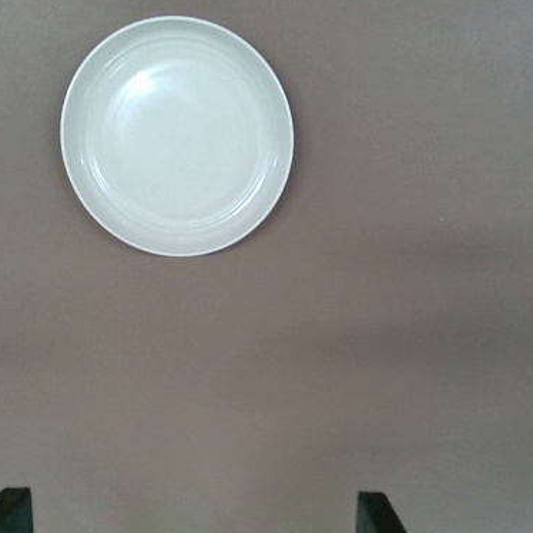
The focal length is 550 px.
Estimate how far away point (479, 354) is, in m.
0.57
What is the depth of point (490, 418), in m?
0.59
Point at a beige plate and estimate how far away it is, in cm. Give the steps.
Position in the image: (177, 134)
Edges: (177, 16), (177, 257)
Apparent span = 257 - 16 = 241 px
Physical span ≈ 20.0 cm
Distance = focal length * physical span / apparent span = 550 * 20.0 / 241 = 45.6 cm
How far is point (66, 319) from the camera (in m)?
0.55
